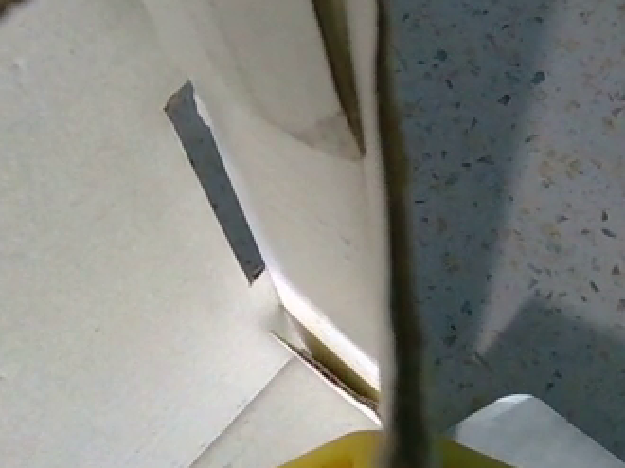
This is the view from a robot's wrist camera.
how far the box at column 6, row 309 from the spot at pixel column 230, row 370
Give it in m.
About 0.056 m.
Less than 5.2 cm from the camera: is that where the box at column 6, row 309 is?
No
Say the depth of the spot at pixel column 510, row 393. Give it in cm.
That's 15.5 cm.
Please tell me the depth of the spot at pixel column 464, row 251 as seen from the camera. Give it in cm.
I'd say 17.1 cm.
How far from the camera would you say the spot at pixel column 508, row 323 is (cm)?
The camera is 16.2 cm from the spot at pixel column 508, row 323.
